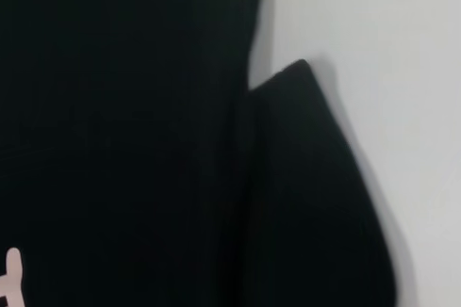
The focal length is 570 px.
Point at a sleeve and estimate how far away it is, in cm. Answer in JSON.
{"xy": [320, 287], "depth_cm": 24.3}
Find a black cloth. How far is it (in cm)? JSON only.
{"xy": [118, 229], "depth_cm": 31.0}
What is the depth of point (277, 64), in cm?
28.5
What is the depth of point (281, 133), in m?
0.27
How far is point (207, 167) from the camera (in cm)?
28.6
